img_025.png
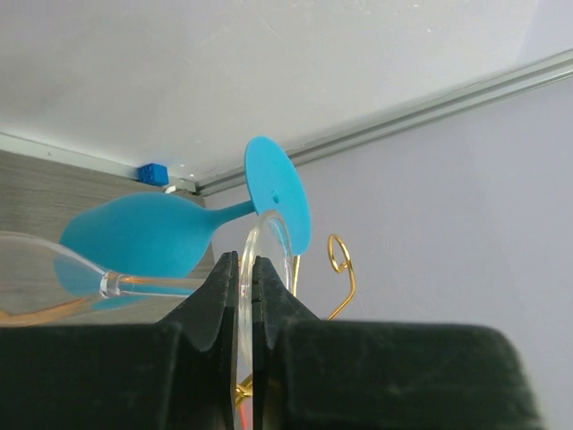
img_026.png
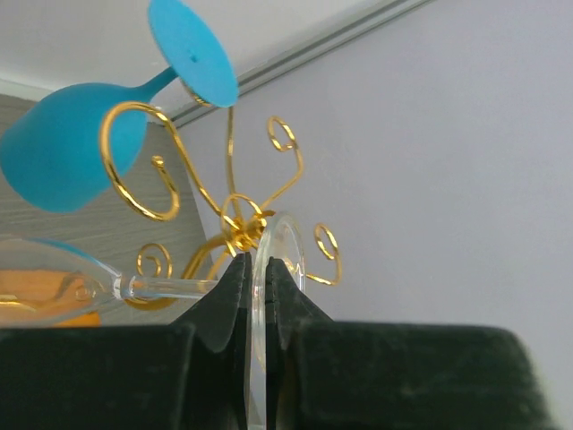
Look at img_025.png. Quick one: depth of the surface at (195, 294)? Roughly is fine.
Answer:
about 4 in
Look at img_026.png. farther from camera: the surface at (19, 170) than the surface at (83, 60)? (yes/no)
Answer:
no
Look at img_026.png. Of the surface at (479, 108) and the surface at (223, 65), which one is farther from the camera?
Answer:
the surface at (479, 108)
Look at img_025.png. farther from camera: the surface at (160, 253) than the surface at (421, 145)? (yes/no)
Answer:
no
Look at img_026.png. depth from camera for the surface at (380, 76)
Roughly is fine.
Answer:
about 27 in
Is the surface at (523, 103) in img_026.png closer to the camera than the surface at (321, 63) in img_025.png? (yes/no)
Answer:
no
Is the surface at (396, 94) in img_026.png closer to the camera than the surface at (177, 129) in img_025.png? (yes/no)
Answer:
no
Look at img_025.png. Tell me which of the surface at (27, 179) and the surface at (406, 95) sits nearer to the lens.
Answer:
the surface at (27, 179)
